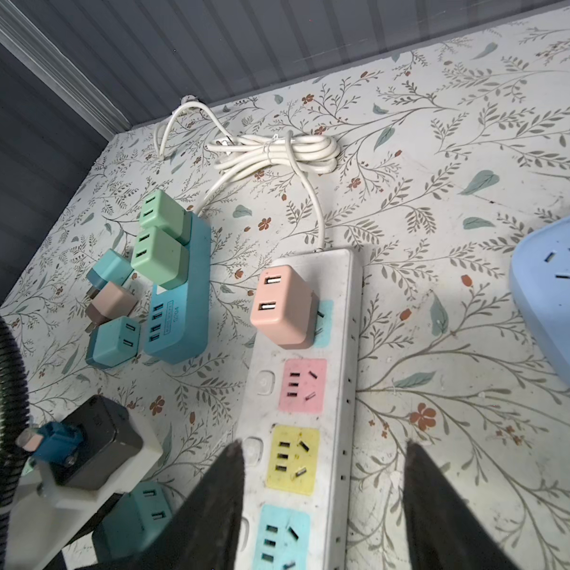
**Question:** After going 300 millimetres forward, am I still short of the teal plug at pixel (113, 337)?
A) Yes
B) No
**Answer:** B)

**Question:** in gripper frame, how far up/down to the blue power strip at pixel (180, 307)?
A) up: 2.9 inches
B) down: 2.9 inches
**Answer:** B)

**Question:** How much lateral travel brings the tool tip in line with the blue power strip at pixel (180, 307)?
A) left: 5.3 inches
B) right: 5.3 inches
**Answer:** A)

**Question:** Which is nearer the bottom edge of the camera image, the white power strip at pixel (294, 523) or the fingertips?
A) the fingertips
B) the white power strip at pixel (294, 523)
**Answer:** B)

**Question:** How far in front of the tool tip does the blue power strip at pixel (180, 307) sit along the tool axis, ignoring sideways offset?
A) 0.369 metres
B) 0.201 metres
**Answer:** B)

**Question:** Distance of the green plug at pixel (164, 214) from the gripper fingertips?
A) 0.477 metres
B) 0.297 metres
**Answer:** B)

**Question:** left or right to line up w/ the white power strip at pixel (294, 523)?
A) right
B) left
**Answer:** B)

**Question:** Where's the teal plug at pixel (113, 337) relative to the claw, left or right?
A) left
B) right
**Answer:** A)

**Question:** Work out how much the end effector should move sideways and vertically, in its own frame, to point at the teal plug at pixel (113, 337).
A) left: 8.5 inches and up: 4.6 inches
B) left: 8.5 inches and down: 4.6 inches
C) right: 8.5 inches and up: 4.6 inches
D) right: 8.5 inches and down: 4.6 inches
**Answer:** B)

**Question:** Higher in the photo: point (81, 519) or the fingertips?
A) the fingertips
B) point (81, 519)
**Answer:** A)

